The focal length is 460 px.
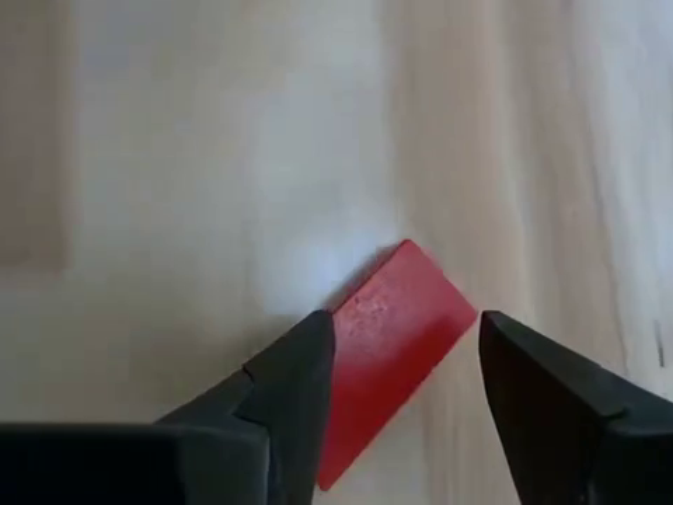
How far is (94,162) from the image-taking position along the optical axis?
12.2 centimetres

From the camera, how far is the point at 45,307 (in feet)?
0.375

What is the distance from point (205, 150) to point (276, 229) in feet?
0.096

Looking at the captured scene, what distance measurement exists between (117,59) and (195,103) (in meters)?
0.023

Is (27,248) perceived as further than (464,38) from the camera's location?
No

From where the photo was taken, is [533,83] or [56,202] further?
[533,83]

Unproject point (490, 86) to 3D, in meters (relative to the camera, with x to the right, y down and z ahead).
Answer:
(0.053, -0.057, 0.154)

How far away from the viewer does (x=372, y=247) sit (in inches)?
5.36

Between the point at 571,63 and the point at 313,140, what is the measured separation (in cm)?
10.4

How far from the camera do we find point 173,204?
12.5 centimetres

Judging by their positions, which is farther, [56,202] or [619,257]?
[619,257]

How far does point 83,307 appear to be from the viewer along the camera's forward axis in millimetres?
116

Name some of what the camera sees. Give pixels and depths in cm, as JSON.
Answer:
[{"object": "red block", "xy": [389, 344], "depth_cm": 11.9}]

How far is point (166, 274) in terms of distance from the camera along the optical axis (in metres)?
0.122

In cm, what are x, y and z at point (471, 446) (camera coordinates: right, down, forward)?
(4.1, 5.9, 13.5)

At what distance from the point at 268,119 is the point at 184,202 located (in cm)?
3.4

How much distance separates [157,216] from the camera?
12.4cm

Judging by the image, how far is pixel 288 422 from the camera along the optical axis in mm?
69
